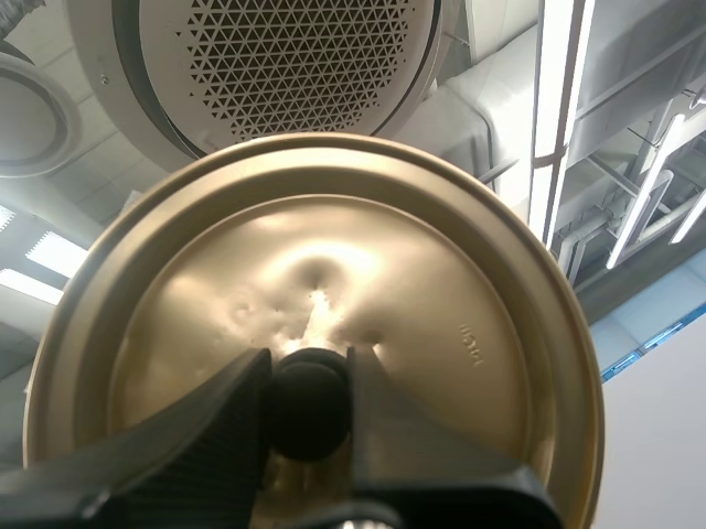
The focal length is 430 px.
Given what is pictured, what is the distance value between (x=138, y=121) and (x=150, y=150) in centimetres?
8.1

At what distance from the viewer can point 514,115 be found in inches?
72.92

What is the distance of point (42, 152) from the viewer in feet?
3.19

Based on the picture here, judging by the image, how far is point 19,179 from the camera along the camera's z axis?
3.231 ft

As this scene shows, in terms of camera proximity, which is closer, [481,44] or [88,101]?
[88,101]

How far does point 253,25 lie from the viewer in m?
0.92

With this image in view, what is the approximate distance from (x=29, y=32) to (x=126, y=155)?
735 mm

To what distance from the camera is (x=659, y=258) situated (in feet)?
15.62

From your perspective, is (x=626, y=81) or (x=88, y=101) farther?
(x=626, y=81)

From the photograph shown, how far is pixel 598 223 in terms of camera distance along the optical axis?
4098 mm

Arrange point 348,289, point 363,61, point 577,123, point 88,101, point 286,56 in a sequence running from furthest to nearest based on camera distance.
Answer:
point 577,123 > point 88,101 > point 363,61 > point 286,56 > point 348,289

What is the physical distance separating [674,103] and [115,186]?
10.655 ft

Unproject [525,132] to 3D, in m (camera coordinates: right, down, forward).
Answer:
(0.745, -0.592, 1.933)

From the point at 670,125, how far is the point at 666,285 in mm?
2639

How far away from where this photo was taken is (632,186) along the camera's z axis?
3.51 meters

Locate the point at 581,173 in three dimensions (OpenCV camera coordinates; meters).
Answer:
(1.908, -0.777, 3.683)

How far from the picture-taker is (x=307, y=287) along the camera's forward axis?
160 mm

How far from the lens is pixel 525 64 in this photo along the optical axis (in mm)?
1944

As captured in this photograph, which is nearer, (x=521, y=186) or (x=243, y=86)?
(x=243, y=86)

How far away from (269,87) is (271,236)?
0.99 m

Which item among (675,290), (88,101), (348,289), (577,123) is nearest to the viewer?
(348,289)

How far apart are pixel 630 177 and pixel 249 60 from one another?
12.213 feet

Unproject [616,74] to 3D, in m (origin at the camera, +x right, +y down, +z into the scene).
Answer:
(1.210, -0.898, 2.013)
